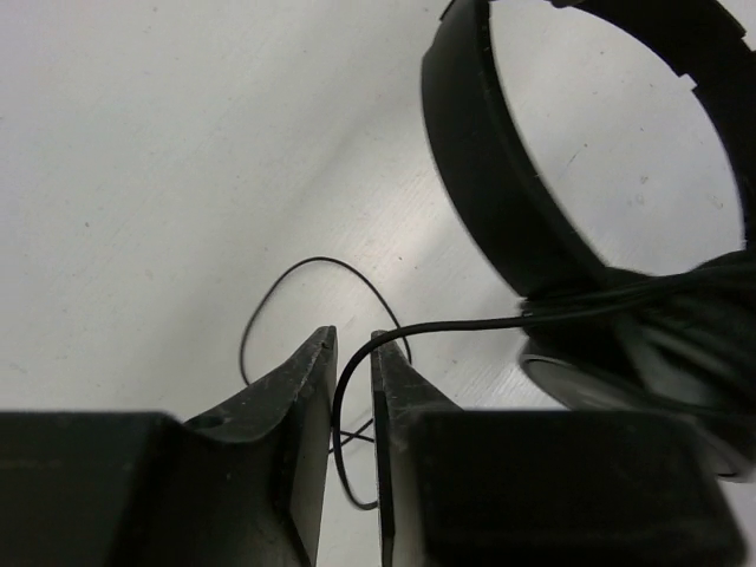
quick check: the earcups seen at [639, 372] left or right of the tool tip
right
